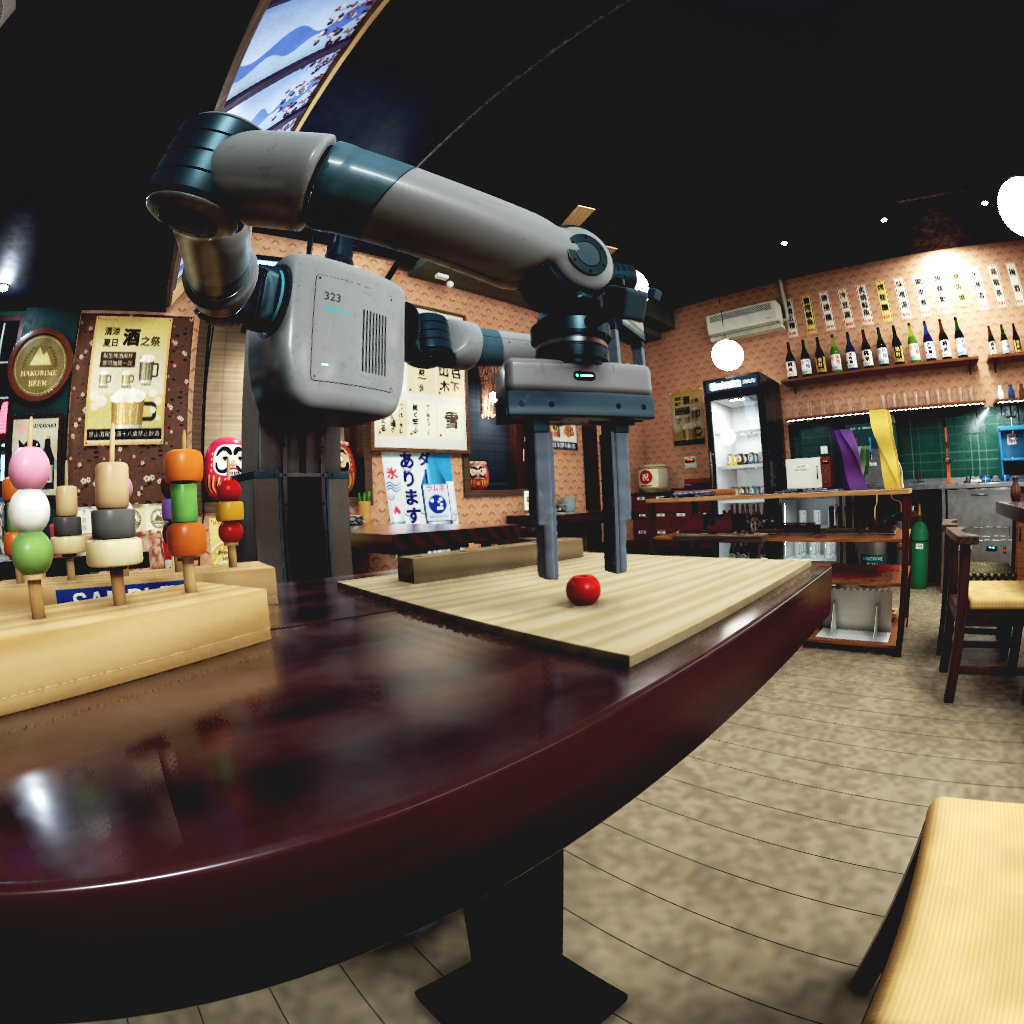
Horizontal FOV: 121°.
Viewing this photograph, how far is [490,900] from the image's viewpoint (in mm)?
468

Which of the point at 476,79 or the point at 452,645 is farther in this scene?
the point at 476,79

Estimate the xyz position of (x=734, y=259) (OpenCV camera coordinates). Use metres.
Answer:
(2.084, -2.365, 3.807)

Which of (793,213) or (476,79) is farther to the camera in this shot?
(793,213)

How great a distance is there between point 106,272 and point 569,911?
3.200 metres

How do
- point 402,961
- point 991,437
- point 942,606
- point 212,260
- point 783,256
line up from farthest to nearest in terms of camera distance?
point 783,256
point 991,437
point 942,606
point 402,961
point 212,260

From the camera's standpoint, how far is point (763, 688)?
5.989ft

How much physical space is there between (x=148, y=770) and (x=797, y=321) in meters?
5.363

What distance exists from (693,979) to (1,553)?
10.453 feet

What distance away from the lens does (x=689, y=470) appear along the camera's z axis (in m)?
5.191

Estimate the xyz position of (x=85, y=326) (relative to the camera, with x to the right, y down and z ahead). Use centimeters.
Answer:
(-258.5, -112.4, 199.1)

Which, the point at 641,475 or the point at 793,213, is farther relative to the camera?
the point at 641,475

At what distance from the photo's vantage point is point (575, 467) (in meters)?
4.810

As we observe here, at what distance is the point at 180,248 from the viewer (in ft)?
1.267

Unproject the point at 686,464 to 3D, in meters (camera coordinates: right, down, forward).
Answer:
(1.954, -0.532, 5.197)

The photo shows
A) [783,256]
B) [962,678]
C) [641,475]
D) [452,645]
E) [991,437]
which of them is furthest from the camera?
[641,475]

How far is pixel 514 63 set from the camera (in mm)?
1696

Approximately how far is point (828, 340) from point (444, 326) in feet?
14.713

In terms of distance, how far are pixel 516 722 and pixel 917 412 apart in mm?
4871

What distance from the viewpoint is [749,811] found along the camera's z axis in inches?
40.23

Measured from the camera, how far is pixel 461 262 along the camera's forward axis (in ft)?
1.168

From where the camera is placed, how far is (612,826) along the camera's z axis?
106.5cm

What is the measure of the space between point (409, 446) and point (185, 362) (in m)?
1.719
